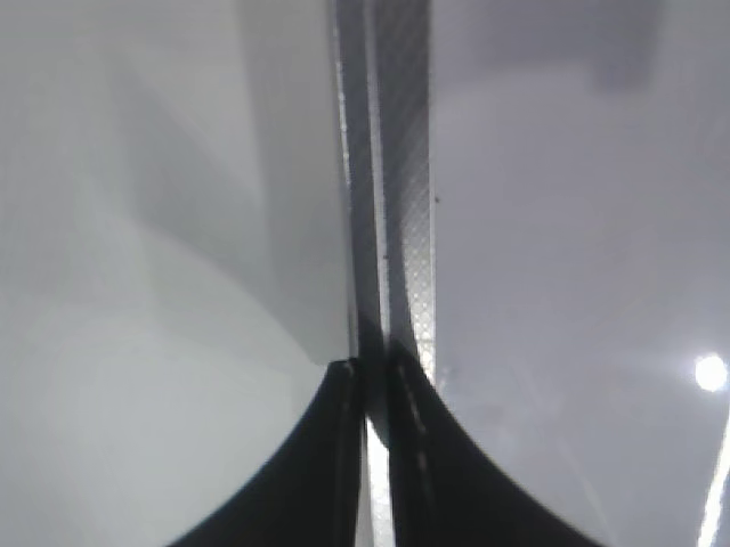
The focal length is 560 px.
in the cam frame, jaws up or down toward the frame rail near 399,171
up
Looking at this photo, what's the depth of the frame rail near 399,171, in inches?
approx. 4.8 inches
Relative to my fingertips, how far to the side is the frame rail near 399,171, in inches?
0.2 inches to the right
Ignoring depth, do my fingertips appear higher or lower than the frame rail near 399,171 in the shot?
lower
